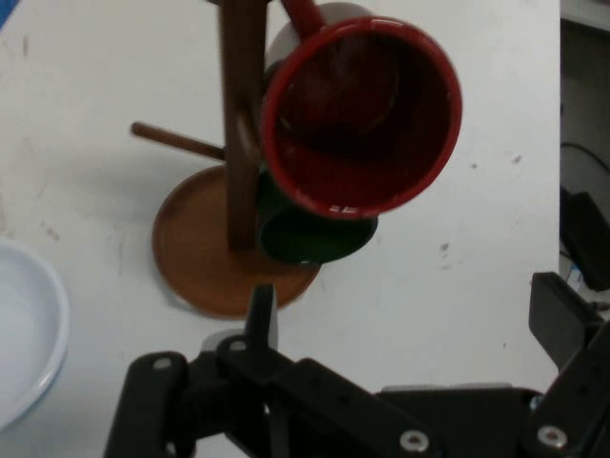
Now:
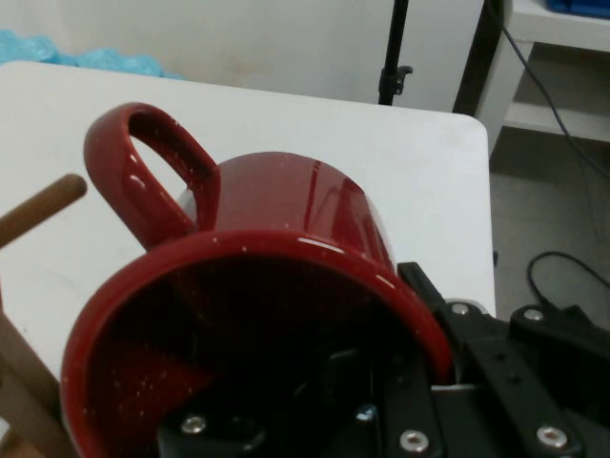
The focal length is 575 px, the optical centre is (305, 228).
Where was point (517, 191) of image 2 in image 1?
hidden
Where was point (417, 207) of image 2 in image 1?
[496, 62]
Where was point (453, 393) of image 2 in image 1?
on the gripper
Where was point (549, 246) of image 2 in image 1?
[566, 139]
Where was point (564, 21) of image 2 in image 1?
out of view
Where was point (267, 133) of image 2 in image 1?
out of view
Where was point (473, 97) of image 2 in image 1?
out of view
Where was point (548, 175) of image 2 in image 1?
[572, 72]
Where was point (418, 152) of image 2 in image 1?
[497, 13]
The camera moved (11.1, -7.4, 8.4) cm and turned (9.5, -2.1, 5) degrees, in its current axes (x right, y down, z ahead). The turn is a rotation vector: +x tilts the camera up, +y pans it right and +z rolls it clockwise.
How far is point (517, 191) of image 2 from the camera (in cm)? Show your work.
Match in image 1: hidden, so can't triangulate
Depth by eye ≈ 128.9 cm
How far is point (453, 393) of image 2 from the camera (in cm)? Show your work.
Match in image 1: it moves with the camera, so can't triangulate
Depth by eye ≈ 11.8 cm
